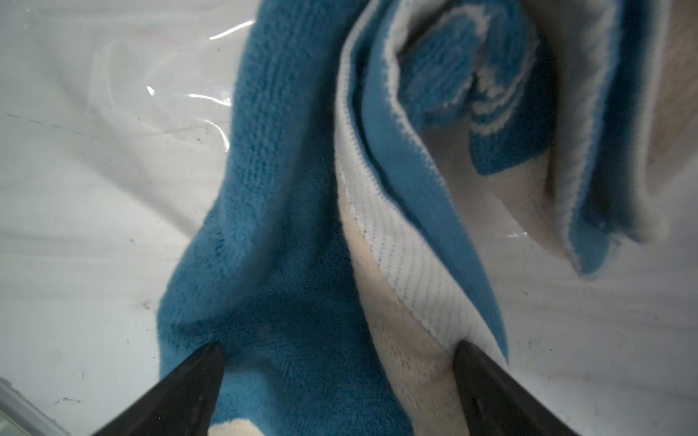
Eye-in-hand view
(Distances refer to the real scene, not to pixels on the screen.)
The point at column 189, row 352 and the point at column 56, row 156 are 184 mm apart.
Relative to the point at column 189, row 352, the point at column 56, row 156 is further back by 79 mm.
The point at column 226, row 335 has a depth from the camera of 99 mm.
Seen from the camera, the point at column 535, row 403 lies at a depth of 65 mm.
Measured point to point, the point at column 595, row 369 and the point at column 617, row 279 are 45 mm apart.
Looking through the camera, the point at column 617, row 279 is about 124 mm away.
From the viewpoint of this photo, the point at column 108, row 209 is 162 mm away.
